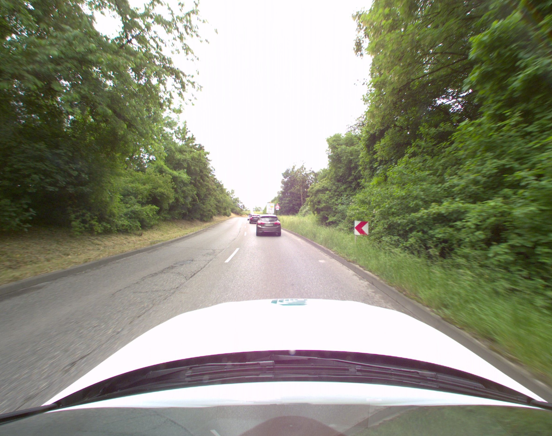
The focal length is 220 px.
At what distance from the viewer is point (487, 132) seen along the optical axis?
3686 millimetres

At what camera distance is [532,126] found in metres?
3.51

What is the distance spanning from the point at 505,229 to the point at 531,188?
0.95 m

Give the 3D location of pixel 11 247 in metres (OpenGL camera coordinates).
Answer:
(-7.59, -0.83, -6.83)

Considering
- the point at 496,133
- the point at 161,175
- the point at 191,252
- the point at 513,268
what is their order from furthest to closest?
the point at 161,175
the point at 191,252
the point at 496,133
the point at 513,268

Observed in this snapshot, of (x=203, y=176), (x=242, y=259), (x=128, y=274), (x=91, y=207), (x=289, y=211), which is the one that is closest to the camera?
(x=128, y=274)

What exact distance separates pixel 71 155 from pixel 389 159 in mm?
11593

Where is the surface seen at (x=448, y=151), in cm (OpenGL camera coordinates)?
(412, 156, -513)

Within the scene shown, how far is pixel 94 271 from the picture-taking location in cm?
633

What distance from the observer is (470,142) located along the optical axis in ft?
13.4

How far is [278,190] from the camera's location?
68.2 meters

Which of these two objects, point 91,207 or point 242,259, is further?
point 91,207

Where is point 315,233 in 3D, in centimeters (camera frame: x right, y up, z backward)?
(222, -85, -1252)

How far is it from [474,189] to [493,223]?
74cm

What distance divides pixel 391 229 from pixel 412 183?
4.91 feet

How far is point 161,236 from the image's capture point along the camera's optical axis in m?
14.1

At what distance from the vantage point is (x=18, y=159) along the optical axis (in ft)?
25.1

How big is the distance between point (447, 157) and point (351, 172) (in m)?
11.6

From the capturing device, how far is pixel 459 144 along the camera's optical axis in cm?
512

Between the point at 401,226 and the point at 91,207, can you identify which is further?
the point at 91,207

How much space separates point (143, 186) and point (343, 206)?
12604 mm

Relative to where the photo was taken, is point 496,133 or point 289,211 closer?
point 496,133

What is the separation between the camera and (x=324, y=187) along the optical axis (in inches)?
715
